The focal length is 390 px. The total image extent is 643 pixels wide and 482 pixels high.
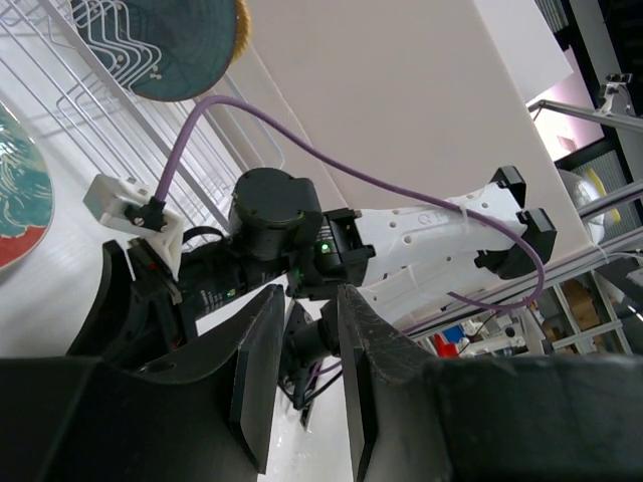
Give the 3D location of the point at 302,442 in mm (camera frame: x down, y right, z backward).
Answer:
(280, -31, -559)

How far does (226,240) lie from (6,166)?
20.8 cm

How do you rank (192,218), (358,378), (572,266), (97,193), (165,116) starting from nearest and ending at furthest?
(358,378) < (97,193) < (192,218) < (165,116) < (572,266)

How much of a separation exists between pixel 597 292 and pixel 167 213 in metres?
3.856

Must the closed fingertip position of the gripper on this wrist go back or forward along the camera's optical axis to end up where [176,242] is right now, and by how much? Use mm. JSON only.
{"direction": "forward", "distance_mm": 135}

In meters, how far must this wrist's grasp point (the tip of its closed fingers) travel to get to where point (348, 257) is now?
0.217

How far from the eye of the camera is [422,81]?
2.401 ft

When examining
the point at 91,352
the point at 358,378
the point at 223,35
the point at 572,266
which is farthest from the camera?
the point at 572,266

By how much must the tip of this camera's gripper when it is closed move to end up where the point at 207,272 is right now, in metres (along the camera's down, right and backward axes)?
(0.005, -0.088, -0.167)

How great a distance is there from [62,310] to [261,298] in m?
0.306

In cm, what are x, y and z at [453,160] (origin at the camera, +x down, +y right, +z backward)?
(-17.2, 25.7, -78.0)

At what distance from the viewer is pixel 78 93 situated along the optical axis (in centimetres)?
48.7

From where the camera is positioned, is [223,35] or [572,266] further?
[572,266]

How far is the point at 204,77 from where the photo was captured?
0.526 meters

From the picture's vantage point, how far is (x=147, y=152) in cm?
55.5

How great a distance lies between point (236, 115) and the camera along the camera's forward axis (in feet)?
2.629

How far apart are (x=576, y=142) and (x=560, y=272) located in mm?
3168

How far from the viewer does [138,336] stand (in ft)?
0.929

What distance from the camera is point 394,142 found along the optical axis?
0.785 meters

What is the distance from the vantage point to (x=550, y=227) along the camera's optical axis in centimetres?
40.3

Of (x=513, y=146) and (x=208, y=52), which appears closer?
(x=208, y=52)

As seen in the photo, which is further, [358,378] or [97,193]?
[97,193]

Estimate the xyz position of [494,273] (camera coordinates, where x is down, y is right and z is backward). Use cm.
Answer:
(3.3, 20.7, -47.7)

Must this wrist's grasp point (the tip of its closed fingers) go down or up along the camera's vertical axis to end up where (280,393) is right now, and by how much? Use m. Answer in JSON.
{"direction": "down", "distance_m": 0.197}

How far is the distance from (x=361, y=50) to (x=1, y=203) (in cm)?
61.9

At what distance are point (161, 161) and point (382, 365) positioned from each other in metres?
0.580

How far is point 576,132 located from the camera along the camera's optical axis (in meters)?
3.305
